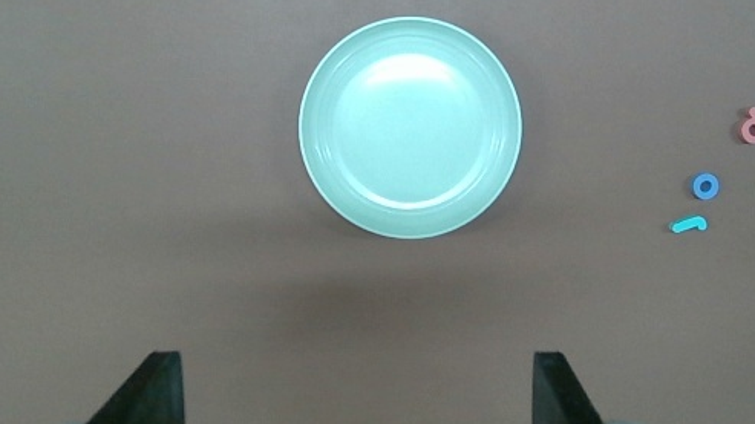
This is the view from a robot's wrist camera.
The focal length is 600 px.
the pale mint-green plate at 411,114 observed depth	55 centimeters
up-down alignment to the pale mint-green plate at 411,114, tool frame	up by 5 centimeters
end effector lateral offset to the pale mint-green plate at 411,114	right by 2 centimeters
